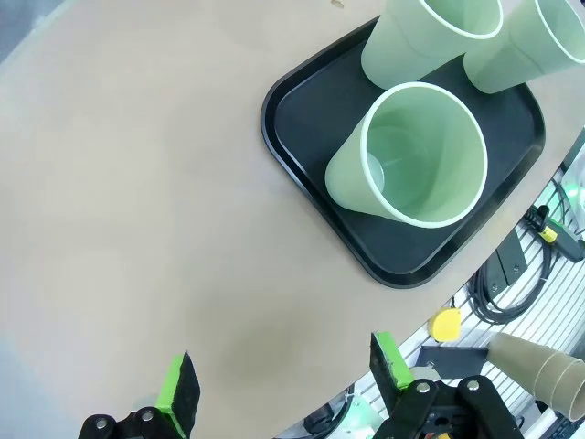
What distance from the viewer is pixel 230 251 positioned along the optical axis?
1.006 ft

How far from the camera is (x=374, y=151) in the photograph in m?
0.302

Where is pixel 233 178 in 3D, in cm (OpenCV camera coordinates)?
(-4.8, -4.4, 30.2)

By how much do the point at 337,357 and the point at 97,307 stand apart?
0.254 metres

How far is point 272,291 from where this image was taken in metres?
0.314

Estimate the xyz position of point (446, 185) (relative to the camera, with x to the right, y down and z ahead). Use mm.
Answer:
(112, -29, 212)

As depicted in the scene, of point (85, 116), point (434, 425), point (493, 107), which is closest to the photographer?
point (434, 425)

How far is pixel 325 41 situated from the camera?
0.999 ft

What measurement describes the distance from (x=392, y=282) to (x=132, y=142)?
291 millimetres

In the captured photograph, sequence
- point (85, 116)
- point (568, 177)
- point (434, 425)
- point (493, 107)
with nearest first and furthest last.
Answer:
point (434, 425) < point (85, 116) < point (493, 107) < point (568, 177)

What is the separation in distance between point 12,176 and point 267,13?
328 mm

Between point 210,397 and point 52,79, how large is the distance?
15.16 inches

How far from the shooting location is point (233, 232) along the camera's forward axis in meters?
0.306

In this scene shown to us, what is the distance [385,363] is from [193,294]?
232 mm

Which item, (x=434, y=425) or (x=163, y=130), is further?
(x=163, y=130)

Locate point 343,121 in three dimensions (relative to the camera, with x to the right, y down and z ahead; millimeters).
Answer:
(55, -101, 304)

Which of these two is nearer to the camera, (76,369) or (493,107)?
(76,369)

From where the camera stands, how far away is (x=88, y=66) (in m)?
0.278

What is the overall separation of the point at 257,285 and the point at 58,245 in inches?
8.25

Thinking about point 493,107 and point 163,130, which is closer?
point 163,130

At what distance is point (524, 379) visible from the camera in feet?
1.268

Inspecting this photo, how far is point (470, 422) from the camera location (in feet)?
0.257

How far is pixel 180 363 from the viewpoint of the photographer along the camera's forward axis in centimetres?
11.4
